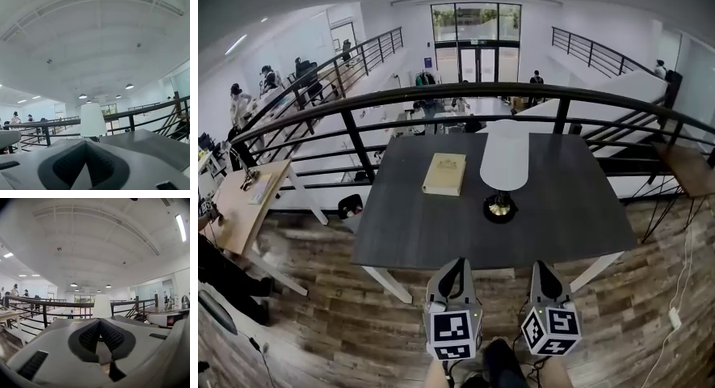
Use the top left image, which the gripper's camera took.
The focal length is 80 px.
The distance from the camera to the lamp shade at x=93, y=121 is 38.4 cm.
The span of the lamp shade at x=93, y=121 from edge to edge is 12.6 cm.
